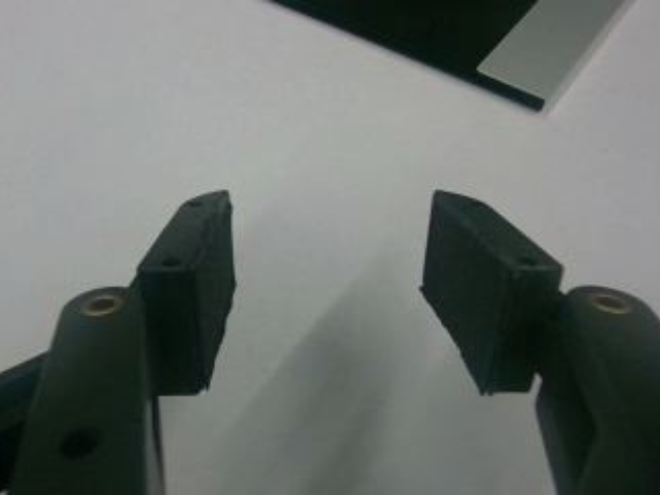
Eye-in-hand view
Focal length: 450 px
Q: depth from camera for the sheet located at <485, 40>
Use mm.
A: 197mm
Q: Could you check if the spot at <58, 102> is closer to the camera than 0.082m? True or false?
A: False
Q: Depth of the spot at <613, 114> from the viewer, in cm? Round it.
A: 17cm
